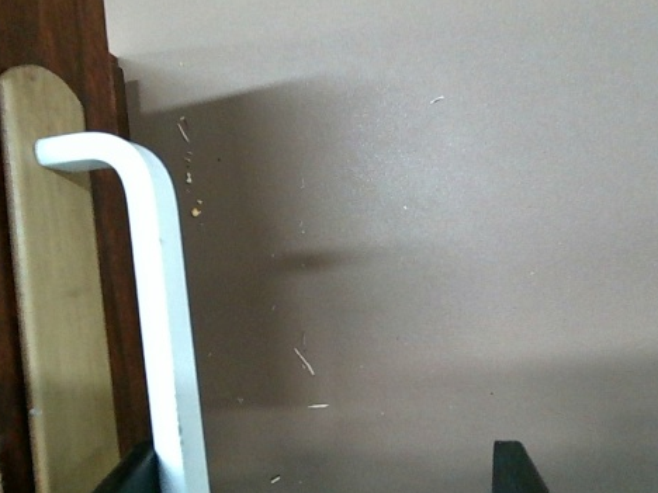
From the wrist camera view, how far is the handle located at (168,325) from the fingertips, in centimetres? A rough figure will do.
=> 6 cm
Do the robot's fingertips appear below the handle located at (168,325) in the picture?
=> yes
